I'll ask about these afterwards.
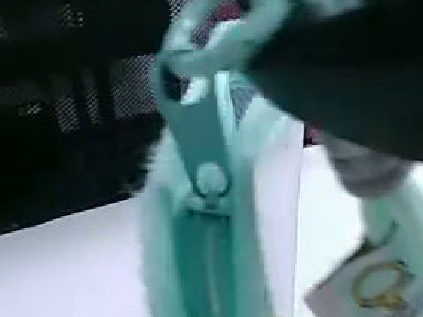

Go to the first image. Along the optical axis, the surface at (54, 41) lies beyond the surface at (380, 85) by 18.3 inches.
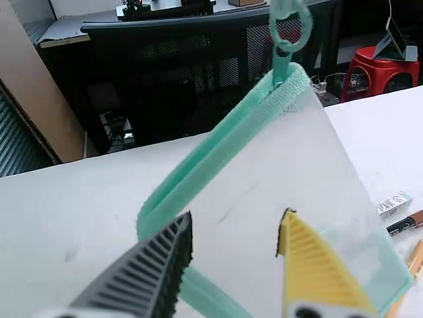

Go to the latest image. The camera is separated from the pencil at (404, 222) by 13.1 inches.
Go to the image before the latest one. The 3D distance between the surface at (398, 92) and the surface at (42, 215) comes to 24.0 inches.
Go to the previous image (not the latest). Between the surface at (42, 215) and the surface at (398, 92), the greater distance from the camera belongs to the surface at (42, 215).
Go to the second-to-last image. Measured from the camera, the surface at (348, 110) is 3.0 inches away.
